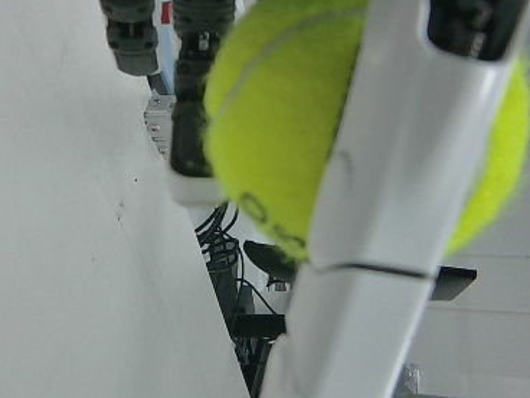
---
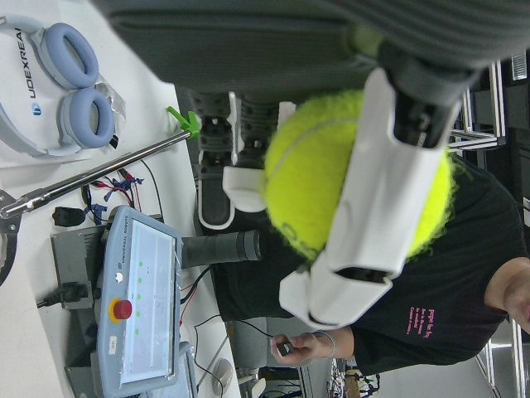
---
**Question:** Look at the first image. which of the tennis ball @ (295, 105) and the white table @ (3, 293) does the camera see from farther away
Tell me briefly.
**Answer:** My answer is the white table.

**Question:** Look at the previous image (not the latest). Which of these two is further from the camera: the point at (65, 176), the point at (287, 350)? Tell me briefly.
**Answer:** The point at (65, 176) sits farther back.

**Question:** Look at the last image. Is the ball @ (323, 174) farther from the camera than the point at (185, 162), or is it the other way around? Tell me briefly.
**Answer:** The point at (185, 162), it's more distant.

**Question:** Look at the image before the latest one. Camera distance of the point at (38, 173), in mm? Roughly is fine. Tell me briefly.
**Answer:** Approximately 480 millimetres.

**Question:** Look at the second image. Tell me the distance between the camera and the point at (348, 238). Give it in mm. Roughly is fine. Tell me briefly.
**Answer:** Approximately 94 millimetres.

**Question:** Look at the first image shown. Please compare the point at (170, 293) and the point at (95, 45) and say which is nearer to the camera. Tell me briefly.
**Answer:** The nearer one is the point at (95, 45).

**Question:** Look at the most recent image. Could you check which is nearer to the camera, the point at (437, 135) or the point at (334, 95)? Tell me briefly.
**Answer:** The point at (437, 135) sits closer.

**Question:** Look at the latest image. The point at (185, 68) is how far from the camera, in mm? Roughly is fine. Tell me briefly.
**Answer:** About 99 millimetres.

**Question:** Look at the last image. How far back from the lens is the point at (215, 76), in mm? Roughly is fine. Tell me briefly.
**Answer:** Roughly 101 millimetres from the viewpoint.

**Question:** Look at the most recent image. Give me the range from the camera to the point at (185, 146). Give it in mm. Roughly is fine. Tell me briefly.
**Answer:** The depth is 1146 millimetres.

